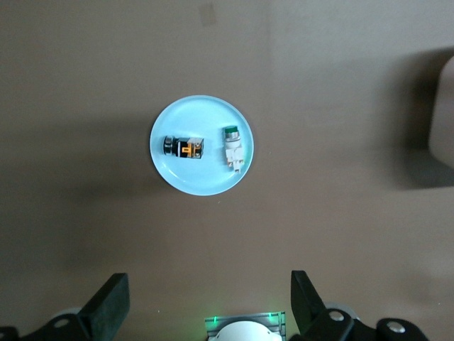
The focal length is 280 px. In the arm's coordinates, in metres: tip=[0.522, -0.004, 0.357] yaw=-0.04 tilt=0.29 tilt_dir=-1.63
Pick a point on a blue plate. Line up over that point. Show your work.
Blue plate: at (194, 116)
Spot straight below the gripper: (223, 137)
Offset right in the picture ≈ -0.050 m
Offset up in the picture ≈ 0.033 m
Picture right, in the arm's axes = (cos(yaw), sin(yaw)) = (cos(-0.04), sin(-0.04)) = (0.999, -0.040)
Picture up, in the arm's axes = (-sin(yaw), cos(yaw)) = (0.040, 0.999)
Move = offset right × picture right + offset up × picture up = -0.050 × (0.999, -0.040) + 0.033 × (0.040, 0.999) = (-0.049, 0.035) m
Goal = tip + move = (0.522, -0.004) + (-0.049, 0.035) = (0.473, 0.031) m
Distance to move = √((-0.049)² + 0.035²) = 0.060 m
Lined up before the move (within 0.02 m)? 0.060 ≥ 0.02, so no
